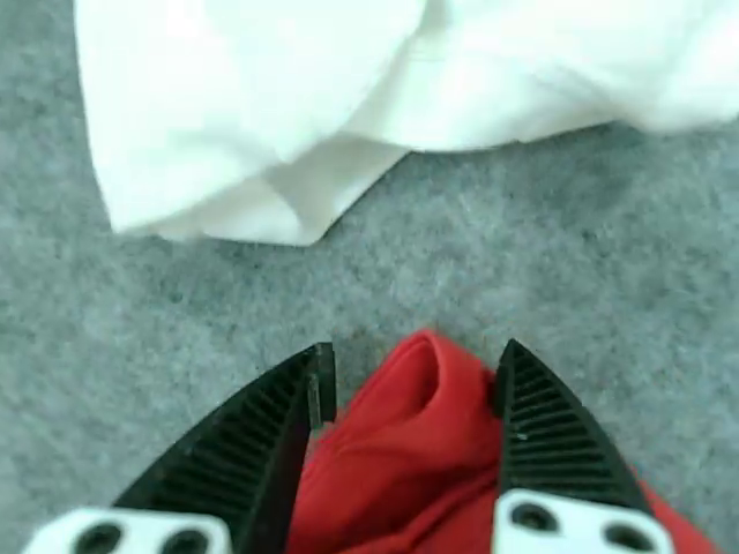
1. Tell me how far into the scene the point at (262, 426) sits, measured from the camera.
10.0 cm
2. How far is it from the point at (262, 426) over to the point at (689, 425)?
12.0 cm
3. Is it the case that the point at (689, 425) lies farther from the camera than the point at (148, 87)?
yes
